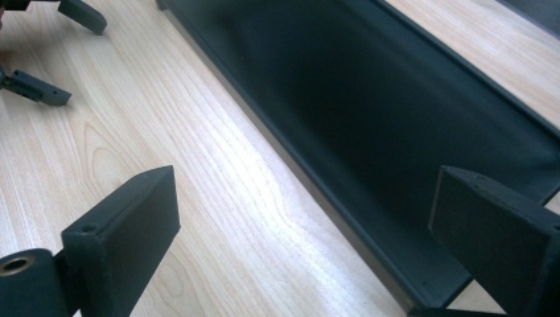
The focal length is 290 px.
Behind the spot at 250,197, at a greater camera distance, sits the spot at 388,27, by 8.3 centimetres.
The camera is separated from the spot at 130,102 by 25.6 centimetres.
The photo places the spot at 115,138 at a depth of 23.9 centimetres.
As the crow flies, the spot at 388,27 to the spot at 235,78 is 17.3 centimetres.
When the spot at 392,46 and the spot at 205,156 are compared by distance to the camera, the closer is the spot at 205,156.
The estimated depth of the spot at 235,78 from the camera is 26.2 centimetres.
